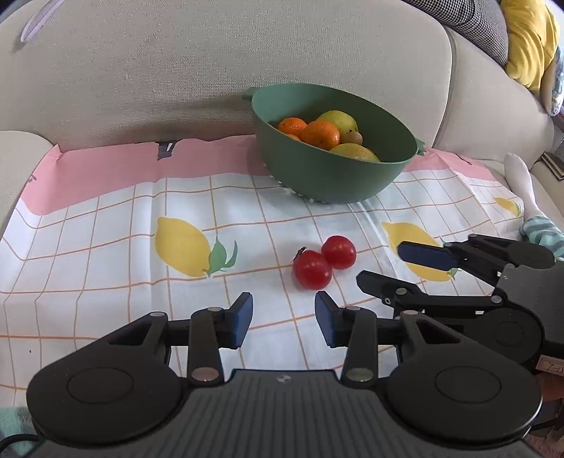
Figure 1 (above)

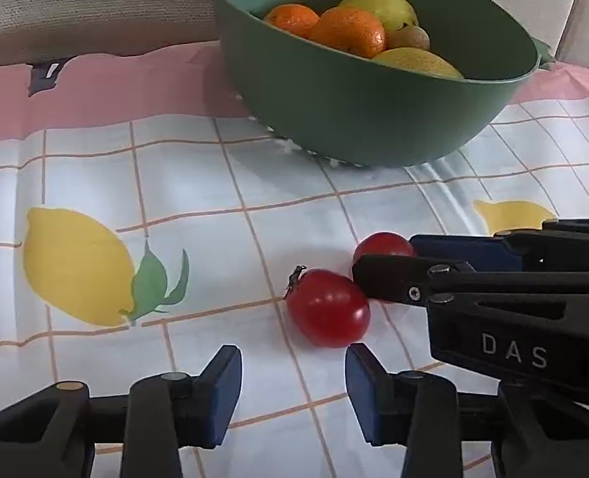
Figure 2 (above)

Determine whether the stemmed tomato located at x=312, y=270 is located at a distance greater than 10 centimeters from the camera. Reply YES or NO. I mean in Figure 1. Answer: YES
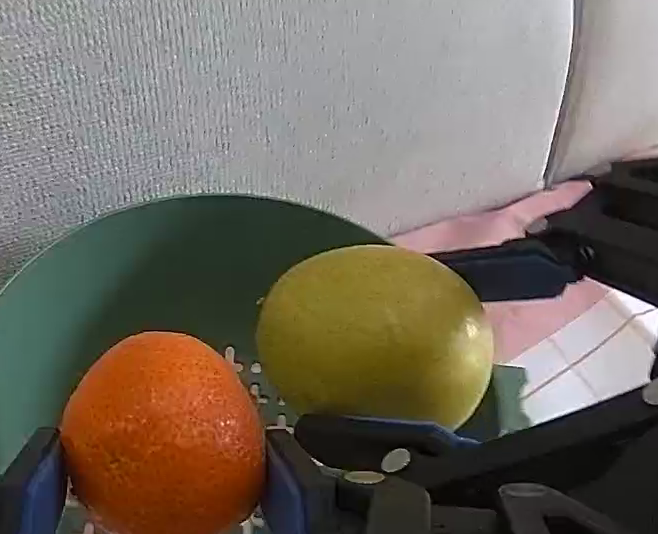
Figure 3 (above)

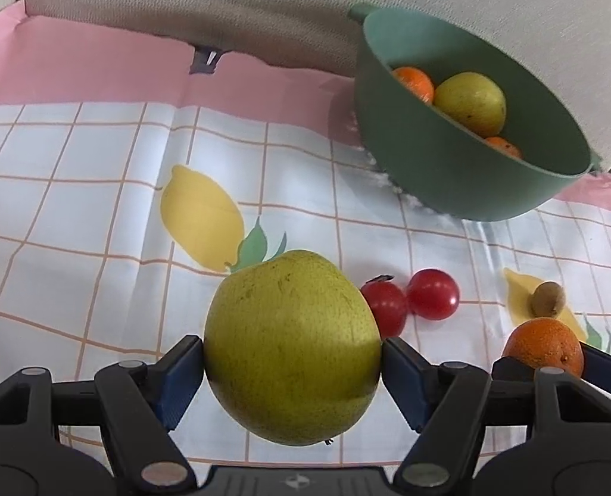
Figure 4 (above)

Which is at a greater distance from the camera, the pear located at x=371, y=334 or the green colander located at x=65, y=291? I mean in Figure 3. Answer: green colander
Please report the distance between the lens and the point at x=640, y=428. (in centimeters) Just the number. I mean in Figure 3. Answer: 14.7
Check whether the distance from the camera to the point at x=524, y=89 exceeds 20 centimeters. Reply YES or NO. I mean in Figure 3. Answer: YES
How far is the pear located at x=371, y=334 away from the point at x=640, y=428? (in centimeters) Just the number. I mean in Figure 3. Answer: 10.0
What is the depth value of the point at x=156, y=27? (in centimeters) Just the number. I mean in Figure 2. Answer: 32.1
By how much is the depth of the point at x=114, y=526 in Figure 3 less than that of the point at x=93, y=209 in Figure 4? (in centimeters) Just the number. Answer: 10.4
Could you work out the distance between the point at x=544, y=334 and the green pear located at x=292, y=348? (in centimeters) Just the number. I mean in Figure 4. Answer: 15.0
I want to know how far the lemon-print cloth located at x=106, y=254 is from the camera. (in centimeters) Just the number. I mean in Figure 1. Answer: 20.4
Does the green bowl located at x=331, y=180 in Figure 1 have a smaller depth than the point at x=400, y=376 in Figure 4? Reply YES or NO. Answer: NO
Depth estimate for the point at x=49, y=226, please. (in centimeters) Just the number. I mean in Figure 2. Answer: 20.0
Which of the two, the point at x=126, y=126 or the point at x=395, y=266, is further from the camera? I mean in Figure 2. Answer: point at x=126, y=126
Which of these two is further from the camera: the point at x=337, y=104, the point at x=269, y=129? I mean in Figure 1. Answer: point at x=337, y=104
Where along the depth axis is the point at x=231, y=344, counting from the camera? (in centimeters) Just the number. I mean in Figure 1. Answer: 9.7
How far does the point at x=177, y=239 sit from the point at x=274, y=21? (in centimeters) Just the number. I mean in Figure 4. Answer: 23.1
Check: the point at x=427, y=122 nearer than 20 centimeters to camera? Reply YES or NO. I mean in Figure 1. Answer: NO
